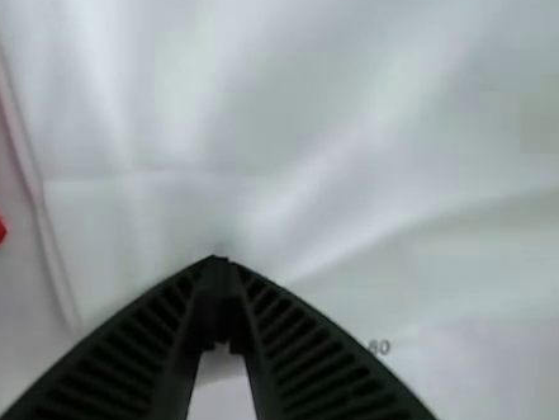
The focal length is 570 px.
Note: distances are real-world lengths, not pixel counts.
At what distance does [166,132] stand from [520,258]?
0.08 meters

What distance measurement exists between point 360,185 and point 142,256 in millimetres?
50

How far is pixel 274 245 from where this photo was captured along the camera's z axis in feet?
0.41

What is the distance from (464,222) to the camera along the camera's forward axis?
0.12 m

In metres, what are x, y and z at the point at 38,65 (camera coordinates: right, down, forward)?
(-0.049, -0.029, 0.113)

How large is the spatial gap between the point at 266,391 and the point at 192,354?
2.3 centimetres

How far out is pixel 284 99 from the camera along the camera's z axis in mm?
117

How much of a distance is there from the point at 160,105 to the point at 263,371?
0.06m

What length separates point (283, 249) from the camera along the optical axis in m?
0.12

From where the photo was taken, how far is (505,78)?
11.7cm

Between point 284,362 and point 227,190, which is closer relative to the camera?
point 284,362

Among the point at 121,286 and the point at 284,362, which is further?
the point at 121,286

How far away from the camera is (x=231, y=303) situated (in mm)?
116

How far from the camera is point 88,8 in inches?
4.35

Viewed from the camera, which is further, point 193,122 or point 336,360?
point 193,122

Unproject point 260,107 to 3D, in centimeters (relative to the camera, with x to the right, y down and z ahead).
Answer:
(-0.4, -2.1, 11.7)

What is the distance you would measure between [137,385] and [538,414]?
0.314ft

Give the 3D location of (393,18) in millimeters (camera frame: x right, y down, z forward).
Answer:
(22, -38, 113)

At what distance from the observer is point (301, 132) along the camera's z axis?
0.390ft

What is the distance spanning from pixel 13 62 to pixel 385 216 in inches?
3.29

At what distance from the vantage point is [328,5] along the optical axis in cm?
11.2
